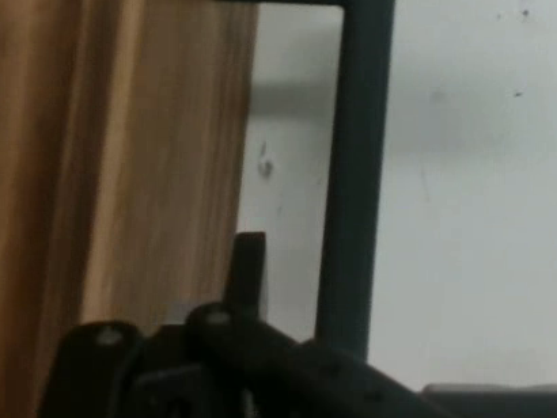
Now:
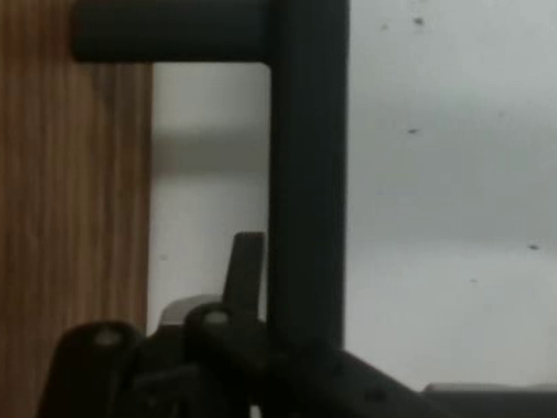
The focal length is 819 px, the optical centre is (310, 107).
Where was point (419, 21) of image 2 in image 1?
[525, 13]
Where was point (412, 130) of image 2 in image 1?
[516, 94]
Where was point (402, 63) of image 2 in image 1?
[511, 43]
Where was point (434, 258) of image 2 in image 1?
[529, 191]
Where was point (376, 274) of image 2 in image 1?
[484, 201]
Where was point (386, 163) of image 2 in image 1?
[495, 117]
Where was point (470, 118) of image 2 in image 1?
out of view
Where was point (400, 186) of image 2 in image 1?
[505, 135]
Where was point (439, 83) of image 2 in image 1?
[539, 59]
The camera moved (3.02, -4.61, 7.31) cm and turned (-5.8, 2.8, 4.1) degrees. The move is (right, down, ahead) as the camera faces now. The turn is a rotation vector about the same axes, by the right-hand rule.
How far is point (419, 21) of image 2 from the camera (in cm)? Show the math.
Match in image 1: (525, 13)
Lens distortion: small
With the camera's turn undone = (525, 13) rotated by (5.8, -2.8, -4.1) degrees = (476, -85)
Disparity in y = -85 - 21 = -106 px
Pixels from centre = -85 - 107 = -192 px
Depth = (focal length * move down - pixels from centre * move ahead) / disparity = (819 * (-4.61) - (-192) * 7.31) / (-106) = (-3775.59 - (-1403.52)) / (-106) = -2372.07 / (-106) = 22.4 cm
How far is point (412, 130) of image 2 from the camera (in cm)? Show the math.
Match in image 1: (516, 94)
Lens distortion: small
With the camera's turn undone = (516, 94) rotated by (5.8, -2.8, -4.1) degrees = (471, -2)
Disparity in y = -2 - 130 = -132 px
Pixels from centre = -2 - 107 = -109 px
Depth = (focal length * move down - pixels from centre * move ahead) / disparity = (819 * (-4.61) - (-109) * 7.31) / (-132) = (-3775.59 - (-796.79)) / (-132) = -2978.8 / (-132) = 22.6 cm
